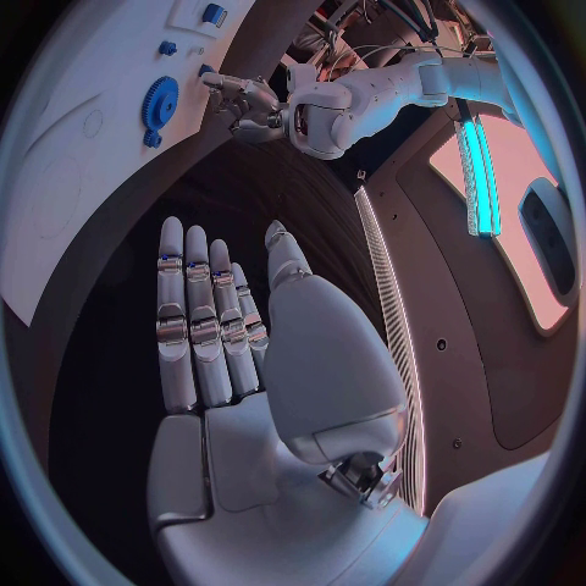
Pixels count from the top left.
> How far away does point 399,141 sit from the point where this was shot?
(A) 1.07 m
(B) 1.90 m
(B) 1.90 m
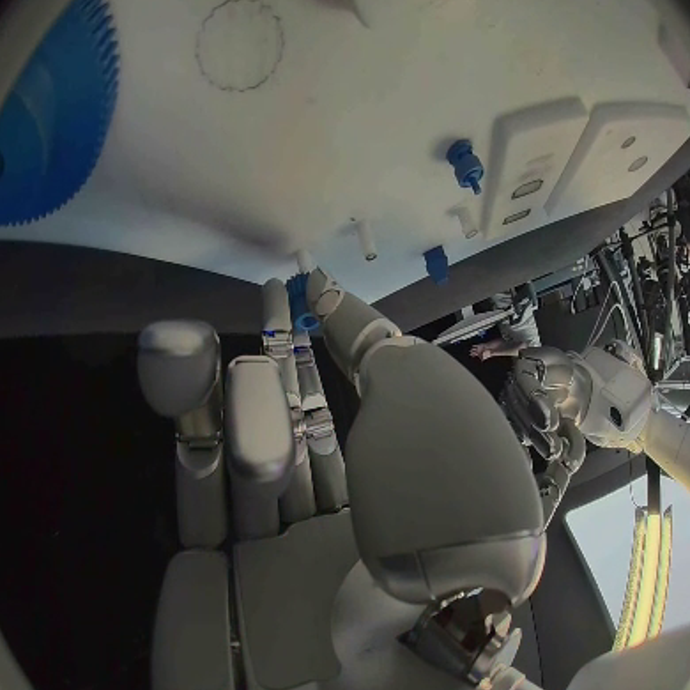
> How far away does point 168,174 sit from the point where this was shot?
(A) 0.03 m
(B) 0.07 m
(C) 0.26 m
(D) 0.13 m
(B) 0.07 m
